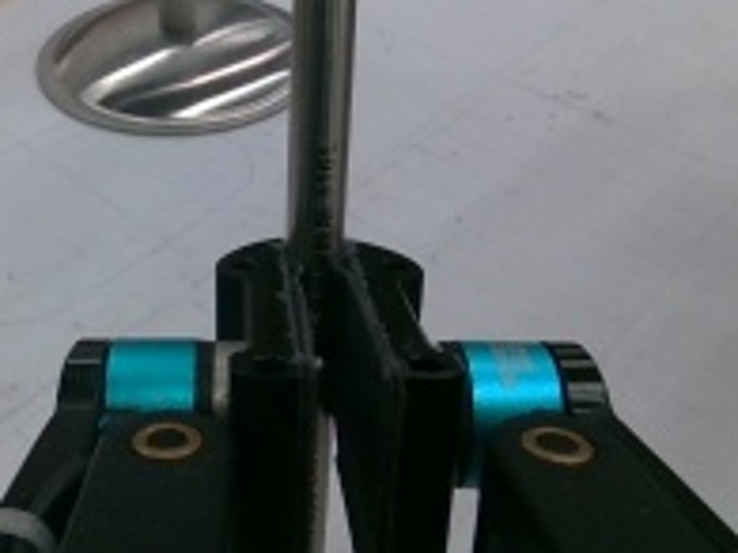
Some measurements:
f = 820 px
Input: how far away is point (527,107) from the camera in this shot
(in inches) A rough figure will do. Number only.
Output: 16
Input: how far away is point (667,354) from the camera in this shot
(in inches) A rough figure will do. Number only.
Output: 12
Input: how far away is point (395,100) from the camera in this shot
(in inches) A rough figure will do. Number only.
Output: 16
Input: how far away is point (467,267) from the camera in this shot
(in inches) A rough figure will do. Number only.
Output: 13
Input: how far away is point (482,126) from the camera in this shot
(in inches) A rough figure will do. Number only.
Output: 15
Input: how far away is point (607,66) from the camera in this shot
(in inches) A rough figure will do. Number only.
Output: 17
